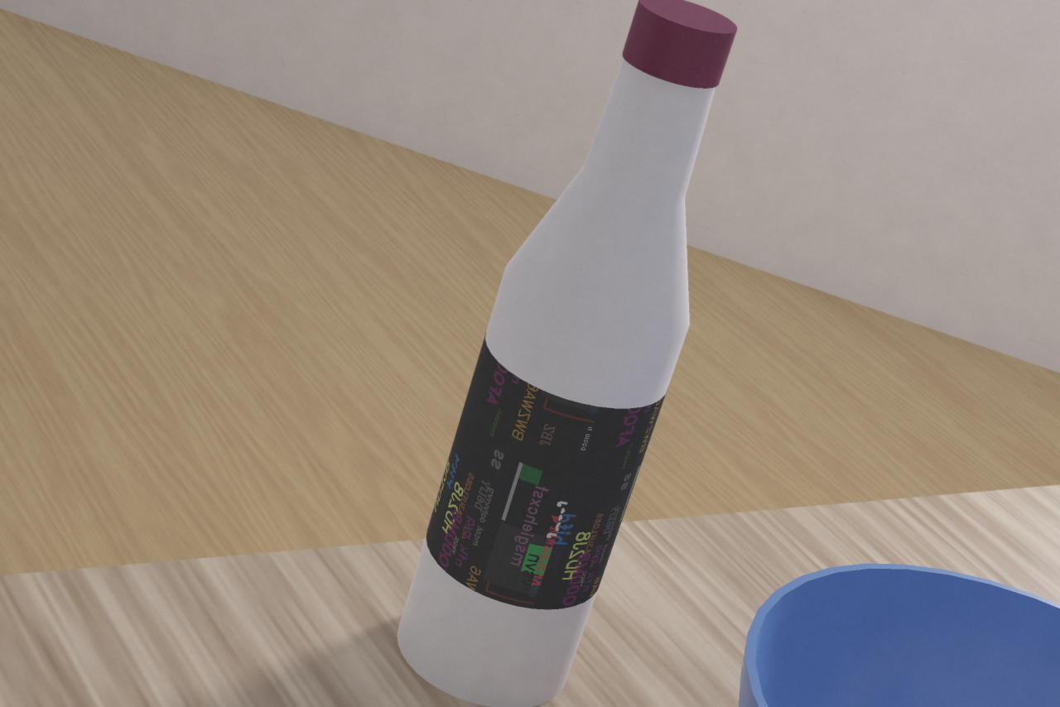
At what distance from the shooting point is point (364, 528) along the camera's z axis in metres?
2.485

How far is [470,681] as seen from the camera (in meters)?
0.624

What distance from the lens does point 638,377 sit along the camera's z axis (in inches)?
22.87

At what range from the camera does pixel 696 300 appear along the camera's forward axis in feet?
11.505

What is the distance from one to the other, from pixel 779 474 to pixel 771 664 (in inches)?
93.54

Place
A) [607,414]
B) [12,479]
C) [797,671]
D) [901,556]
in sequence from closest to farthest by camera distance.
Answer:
[607,414], [797,671], [901,556], [12,479]

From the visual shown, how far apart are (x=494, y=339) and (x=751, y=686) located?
0.131 metres

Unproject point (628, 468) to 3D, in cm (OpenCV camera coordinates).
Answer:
(3.1, 3.6, 60.1)

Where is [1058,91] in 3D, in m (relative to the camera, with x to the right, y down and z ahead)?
(0.963, -0.477, 3.494)

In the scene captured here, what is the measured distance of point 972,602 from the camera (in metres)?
0.649

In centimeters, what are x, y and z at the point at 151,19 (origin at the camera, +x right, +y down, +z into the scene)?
(-75.2, -66.4, 381.4)

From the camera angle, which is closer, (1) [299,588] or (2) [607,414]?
(2) [607,414]

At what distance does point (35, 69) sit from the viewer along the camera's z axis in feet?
11.897

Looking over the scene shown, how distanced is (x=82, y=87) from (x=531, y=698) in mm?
3155

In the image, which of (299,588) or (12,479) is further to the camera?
(12,479)

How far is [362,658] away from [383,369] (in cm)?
228.2

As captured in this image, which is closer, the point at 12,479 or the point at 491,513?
the point at 491,513

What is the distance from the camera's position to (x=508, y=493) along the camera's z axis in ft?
1.955

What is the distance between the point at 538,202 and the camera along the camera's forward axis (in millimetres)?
3734

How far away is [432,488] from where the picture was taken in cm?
262.8

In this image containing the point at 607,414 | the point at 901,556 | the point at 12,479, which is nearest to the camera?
the point at 607,414

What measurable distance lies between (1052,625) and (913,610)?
0.156ft

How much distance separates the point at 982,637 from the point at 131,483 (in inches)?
74.58
